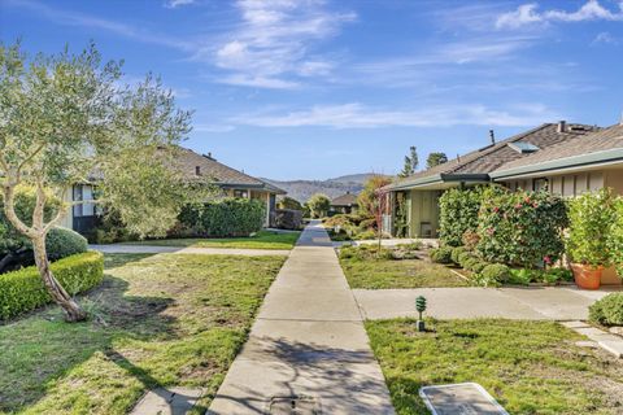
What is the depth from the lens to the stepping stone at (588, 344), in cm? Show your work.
Opposite edges: (574, 343), (598, 345)
Actual size parallel to the image plane ≈ 31.3 cm
Size in the image = √((598 − 574)² + (345 − 343)²) = 24 px
Focal length ≈ 400 px
Depth = focal length × actual size ÷ size in the image = 400 × 31.3 ÷ 24 = 521.7 cm
